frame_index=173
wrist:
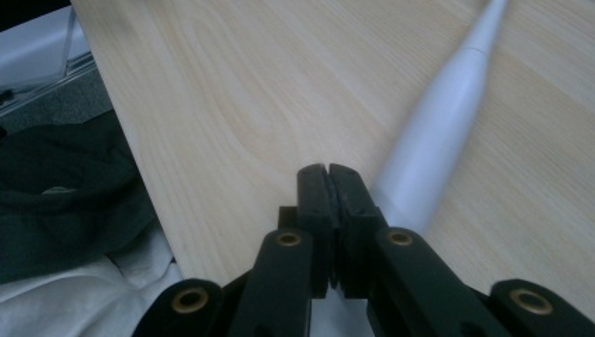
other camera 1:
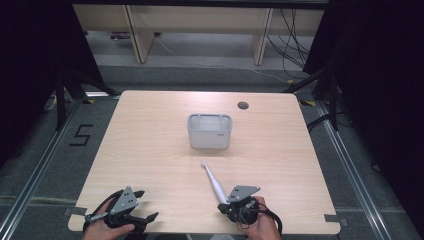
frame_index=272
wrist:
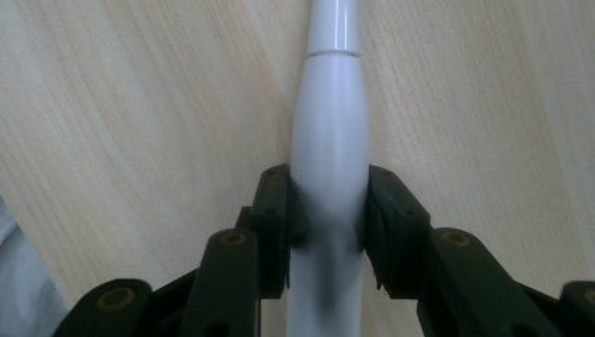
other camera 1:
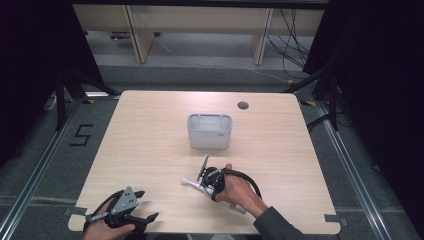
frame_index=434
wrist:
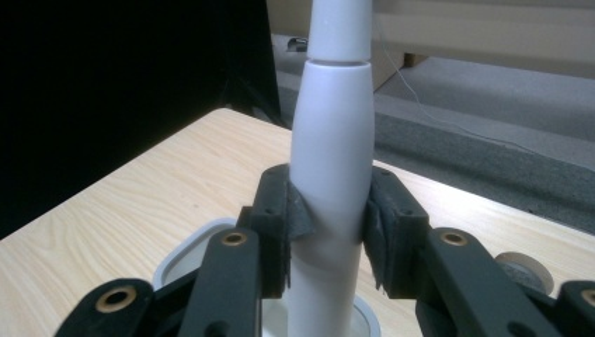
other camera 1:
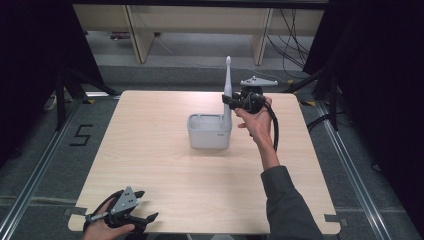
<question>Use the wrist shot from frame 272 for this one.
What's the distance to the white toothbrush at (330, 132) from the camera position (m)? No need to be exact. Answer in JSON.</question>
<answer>{"answer_m": 0.08}</answer>
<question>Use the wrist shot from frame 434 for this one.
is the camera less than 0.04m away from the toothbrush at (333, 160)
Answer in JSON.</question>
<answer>{"answer": false}</answer>
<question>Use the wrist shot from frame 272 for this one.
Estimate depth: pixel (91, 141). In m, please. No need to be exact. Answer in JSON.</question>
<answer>{"answer_m": 0.11}</answer>
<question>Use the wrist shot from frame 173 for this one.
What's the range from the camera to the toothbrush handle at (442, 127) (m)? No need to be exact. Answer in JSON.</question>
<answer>{"answer_m": 0.14}</answer>
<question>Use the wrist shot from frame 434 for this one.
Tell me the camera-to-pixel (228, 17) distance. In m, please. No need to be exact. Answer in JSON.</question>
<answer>{"answer_m": 1.17}</answer>
